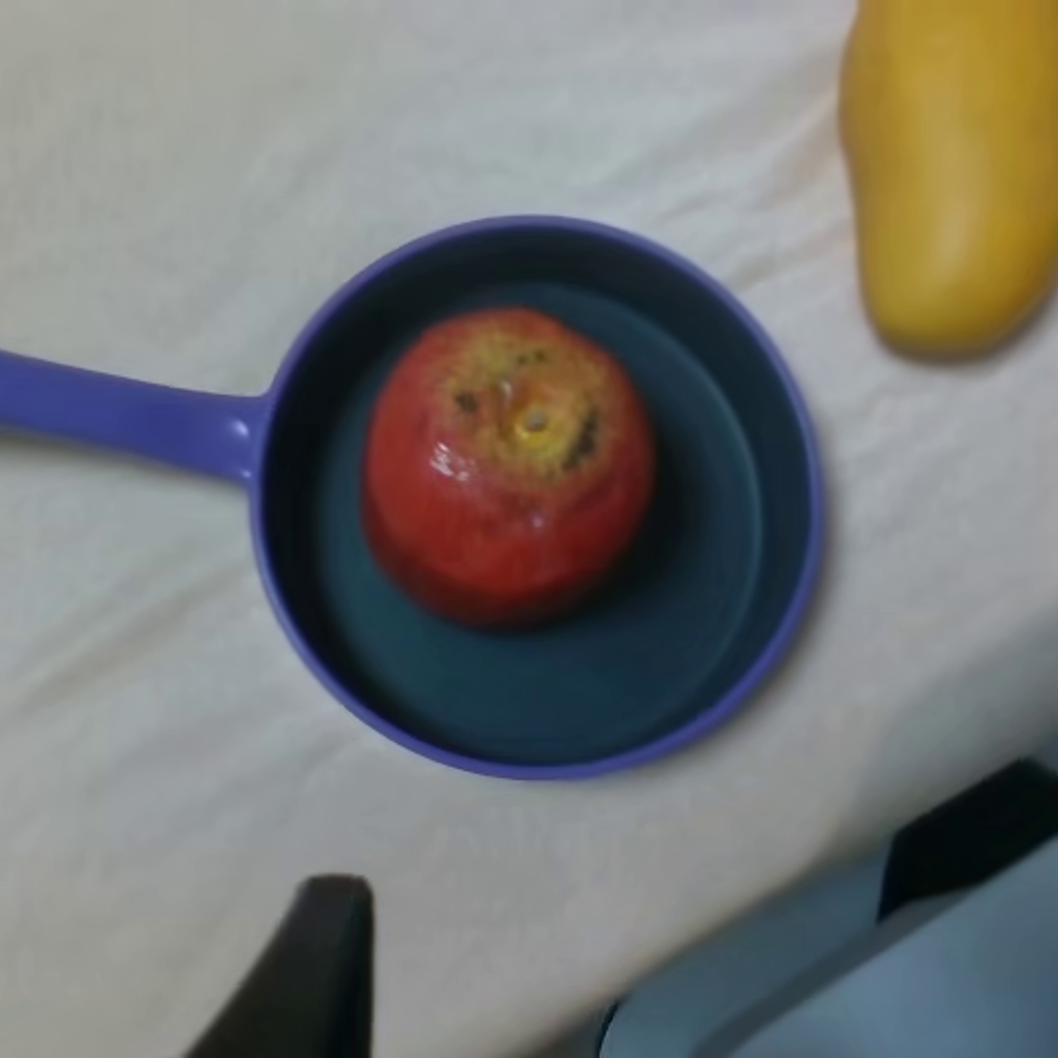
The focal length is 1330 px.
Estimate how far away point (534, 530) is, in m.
0.298
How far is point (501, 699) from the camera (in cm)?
34.9
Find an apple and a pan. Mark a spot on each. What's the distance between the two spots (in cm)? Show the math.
Apple: at (508, 468), depth ≈ 29.5 cm
Pan: at (719, 640), depth ≈ 35.2 cm
Gap in the image plane ≈ 7.2 cm
Depth gap = 35.2 − 29.5 = 5.7 cm
Distance = √(gap in the image plane² + depth gap²) = √(7.2² + 5.7²) = 9.2 cm
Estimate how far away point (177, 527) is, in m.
0.355
